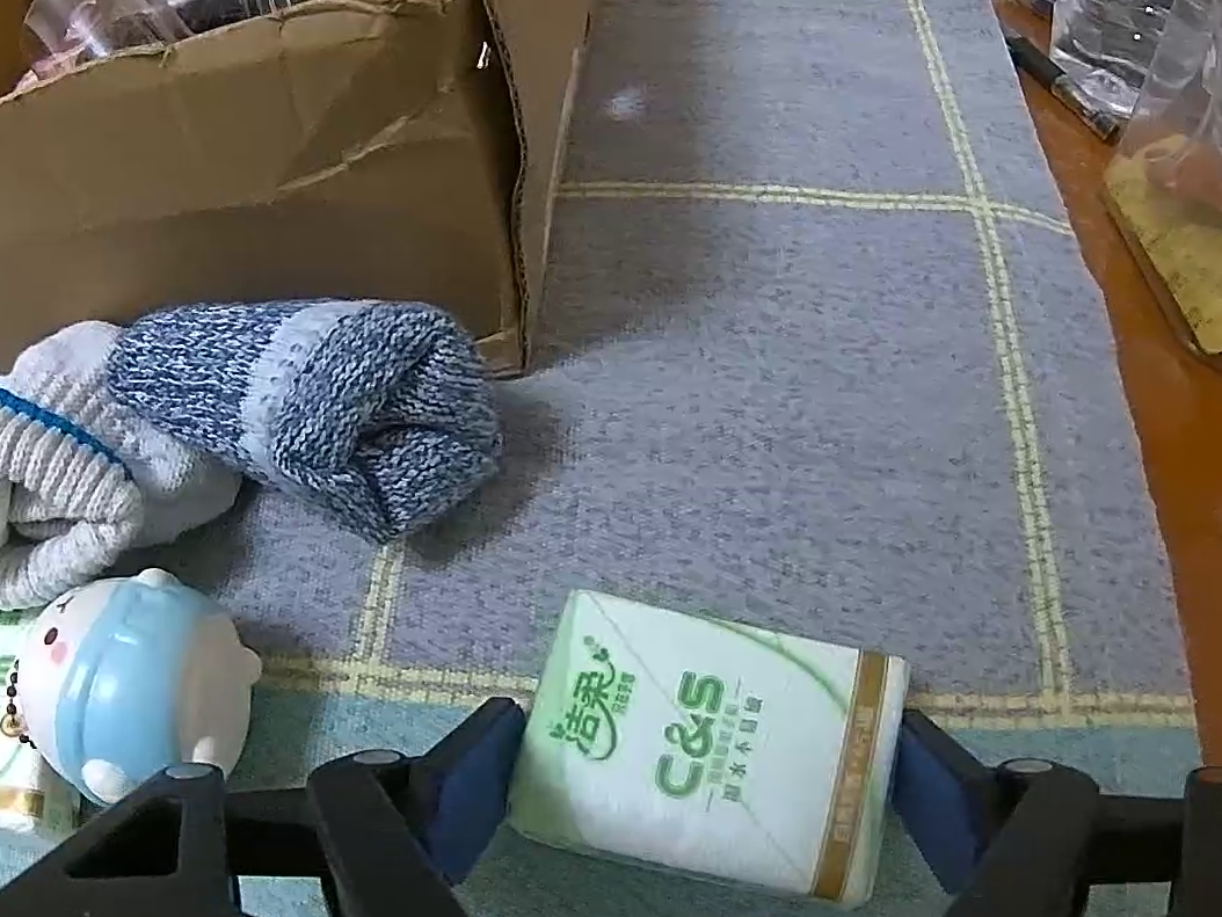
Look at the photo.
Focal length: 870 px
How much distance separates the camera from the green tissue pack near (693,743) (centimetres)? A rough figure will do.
Looks like 12 centimetres.
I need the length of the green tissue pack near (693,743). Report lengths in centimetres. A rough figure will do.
My estimate is 5 centimetres.
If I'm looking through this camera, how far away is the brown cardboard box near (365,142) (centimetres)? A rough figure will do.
Looks like 13 centimetres.
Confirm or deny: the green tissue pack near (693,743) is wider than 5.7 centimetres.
No.
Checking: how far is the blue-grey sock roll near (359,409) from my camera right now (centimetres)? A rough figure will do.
Roughly 14 centimetres.
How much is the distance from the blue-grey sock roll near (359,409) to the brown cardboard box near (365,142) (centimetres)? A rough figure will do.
Straight line: 5 centimetres.
